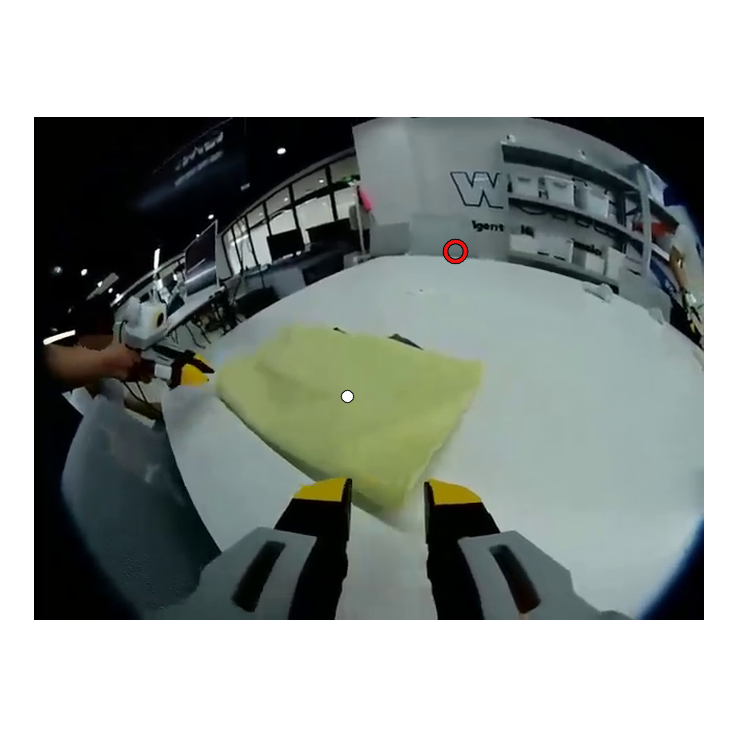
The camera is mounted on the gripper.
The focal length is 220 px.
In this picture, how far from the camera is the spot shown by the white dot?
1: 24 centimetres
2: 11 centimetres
1
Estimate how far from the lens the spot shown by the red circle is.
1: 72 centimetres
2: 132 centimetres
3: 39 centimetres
2
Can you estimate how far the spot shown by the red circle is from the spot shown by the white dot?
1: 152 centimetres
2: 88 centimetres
1
